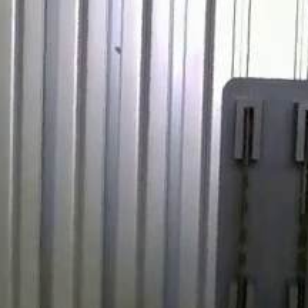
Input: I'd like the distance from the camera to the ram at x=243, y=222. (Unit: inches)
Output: I'd say 13.5 inches.
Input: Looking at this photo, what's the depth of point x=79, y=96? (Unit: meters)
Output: The depth is 0.366 meters.
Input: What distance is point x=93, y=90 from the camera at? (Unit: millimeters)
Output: It's about 363 millimeters away.
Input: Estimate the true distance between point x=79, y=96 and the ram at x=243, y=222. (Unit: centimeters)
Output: The distance is about 13.0 centimeters.
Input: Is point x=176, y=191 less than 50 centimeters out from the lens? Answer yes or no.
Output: yes
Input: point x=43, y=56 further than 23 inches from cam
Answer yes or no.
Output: no
